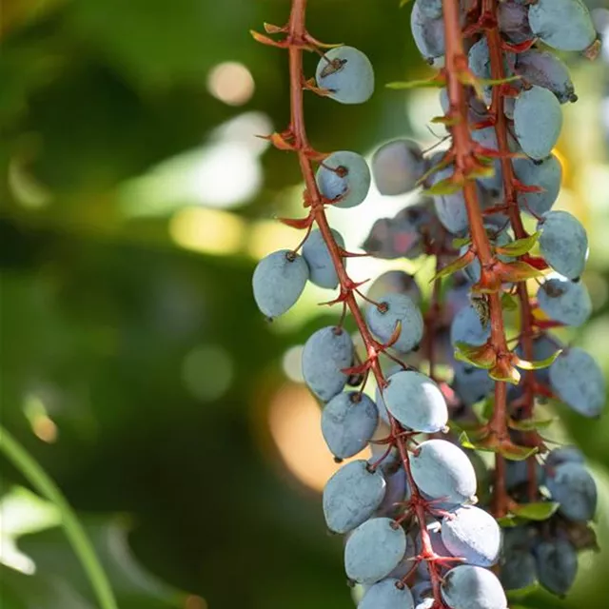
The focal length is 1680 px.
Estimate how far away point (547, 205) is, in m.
0.26
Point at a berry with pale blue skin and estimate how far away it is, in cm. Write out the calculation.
Location: (326, 362)
Opposite edges: (320, 399), (333, 326)
Size in pixels = sqrt((333 - 320)^2 + (399 - 326)^2) = 74 px
Physical size ≈ 1.1 cm
Depth = focal length * physical size / size in pixels = 1680 * 1.1 / 74 = 25.0 cm
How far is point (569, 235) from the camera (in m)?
0.25
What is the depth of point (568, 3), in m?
0.25
